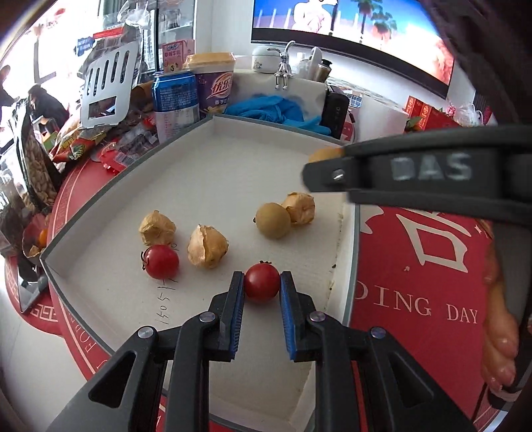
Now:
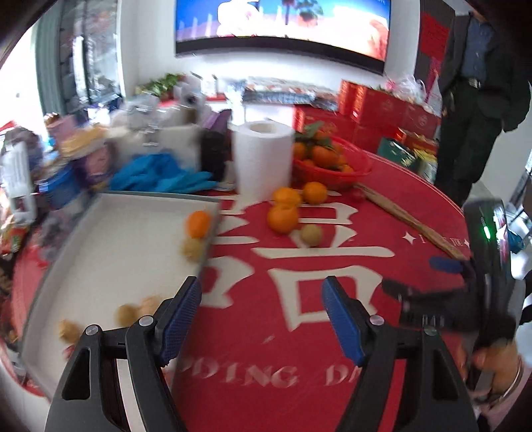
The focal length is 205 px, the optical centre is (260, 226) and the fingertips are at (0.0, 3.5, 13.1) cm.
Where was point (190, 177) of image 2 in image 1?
[314, 126]
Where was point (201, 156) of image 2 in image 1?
[322, 114]
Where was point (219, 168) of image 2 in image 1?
[338, 129]
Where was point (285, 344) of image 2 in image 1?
[418, 277]
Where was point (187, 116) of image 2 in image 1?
[319, 74]
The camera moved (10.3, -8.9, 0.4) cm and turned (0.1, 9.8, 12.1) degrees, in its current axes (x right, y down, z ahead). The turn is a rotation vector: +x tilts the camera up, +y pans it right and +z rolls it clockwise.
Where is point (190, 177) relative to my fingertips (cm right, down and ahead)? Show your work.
In image 1: (314, 126)
Lens distortion: too large to triangulate
Estimated depth ≈ 28.0 cm
Right of the camera ≈ -10.4 cm
Down from the camera ≈ -7.1 cm
From the fingertips = (right, down, depth) − fingertips = (-10.4, -7.1, 28.0) − (0.0, 3.5, 13.1) = (-10.4, -10.6, 14.9) cm
Between the fingers? no
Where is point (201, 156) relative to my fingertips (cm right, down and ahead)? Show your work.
In image 1: (322, 114)
Lens distortion: too large to triangulate
Estimated depth ≈ 28.9 cm
Right of the camera ≈ -9.0 cm
Down from the camera ≈ -10.7 cm
From the fingertips = (right, down, depth) − fingertips = (-9.0, -10.7, 28.9) − (0.0, 3.5, 13.1) = (-9.0, -14.2, 15.8) cm
Between the fingers? no
